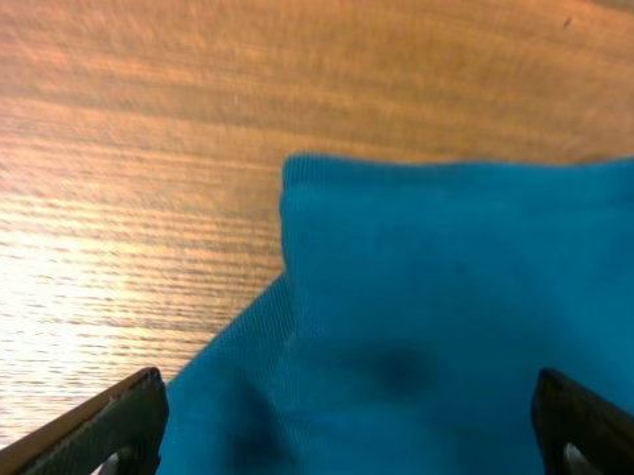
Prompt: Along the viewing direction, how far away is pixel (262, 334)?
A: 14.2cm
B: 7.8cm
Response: A: 14.2cm

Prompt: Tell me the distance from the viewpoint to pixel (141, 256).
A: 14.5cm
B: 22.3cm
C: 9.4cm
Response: A: 14.5cm

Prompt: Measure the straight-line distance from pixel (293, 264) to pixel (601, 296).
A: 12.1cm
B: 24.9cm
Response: A: 12.1cm

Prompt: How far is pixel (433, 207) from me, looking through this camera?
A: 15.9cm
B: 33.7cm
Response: A: 15.9cm

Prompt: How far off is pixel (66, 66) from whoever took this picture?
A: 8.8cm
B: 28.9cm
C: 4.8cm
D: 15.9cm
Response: D: 15.9cm

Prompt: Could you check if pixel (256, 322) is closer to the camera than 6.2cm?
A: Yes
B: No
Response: B: No

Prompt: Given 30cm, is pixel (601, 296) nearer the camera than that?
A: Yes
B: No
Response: A: Yes

